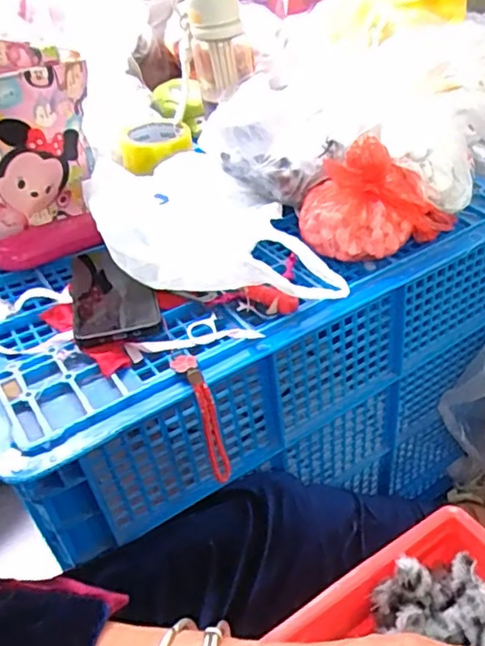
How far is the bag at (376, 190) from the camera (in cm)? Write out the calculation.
Edges: (351, 144), (436, 237)
True span ≈ 13.9 cm
Span in the image = √((436 − 351)² + (237 − 144)²) = 126 px
Focal length ≈ 590 px
Distance = focal length × true span ÷ span in the image = 590 × 13.9 ÷ 126 = 65.1 cm
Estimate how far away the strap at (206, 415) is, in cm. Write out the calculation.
Edges: (180, 354), (230, 477)
True span ≈ 12.5 cm
Span in the image = √((230 − 180)² + (477 − 354)²) = 133 px
Distance = focal length × true span ÷ span in the image = 590 × 12.5 ÷ 133 = 55.5 cm
